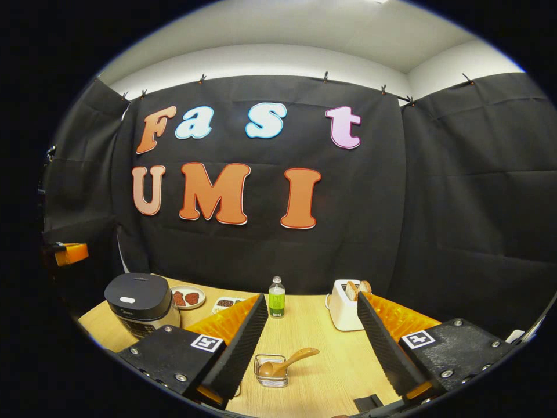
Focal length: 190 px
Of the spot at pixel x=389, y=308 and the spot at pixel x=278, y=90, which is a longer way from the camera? spot at pixel x=278, y=90
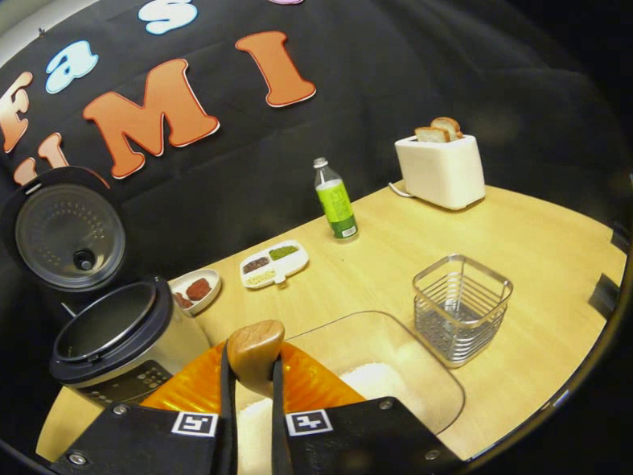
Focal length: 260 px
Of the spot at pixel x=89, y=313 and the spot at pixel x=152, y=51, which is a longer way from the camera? spot at pixel x=152, y=51
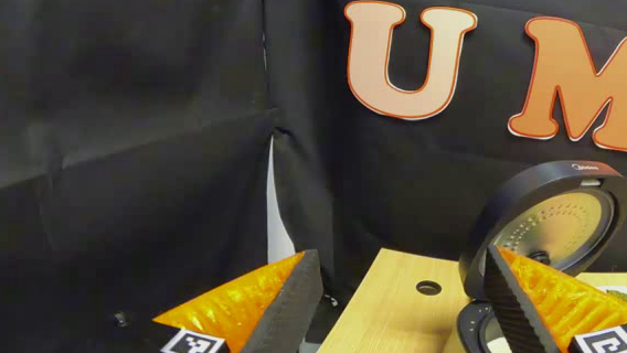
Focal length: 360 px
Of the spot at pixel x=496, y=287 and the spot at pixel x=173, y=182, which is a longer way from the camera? spot at pixel x=173, y=182
